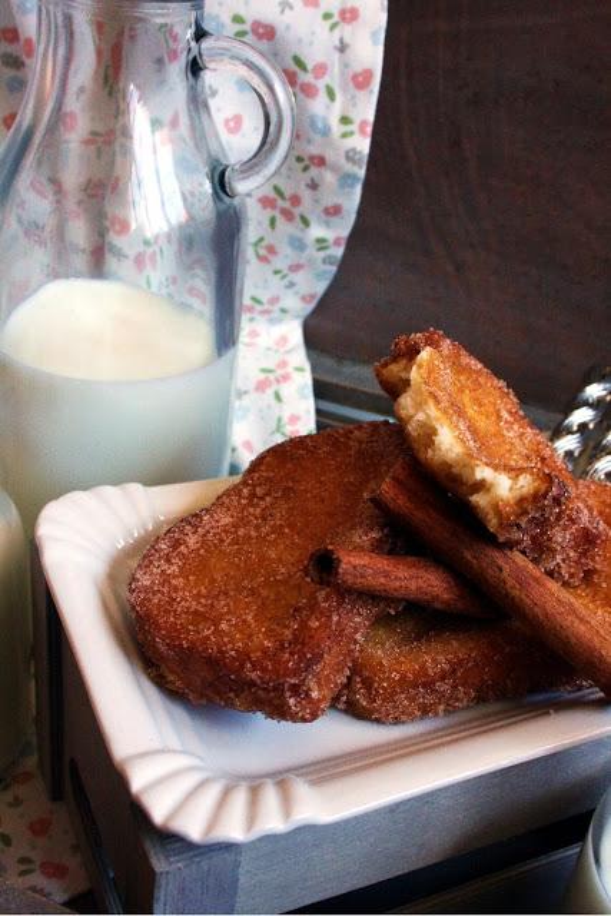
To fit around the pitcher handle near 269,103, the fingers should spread 3.5 cm.
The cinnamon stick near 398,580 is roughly 1.2 cm across.
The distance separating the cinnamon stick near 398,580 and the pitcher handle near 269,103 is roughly 20.3 cm.
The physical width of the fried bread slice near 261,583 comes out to 6.4 cm.
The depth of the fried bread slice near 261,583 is 44.6 cm.
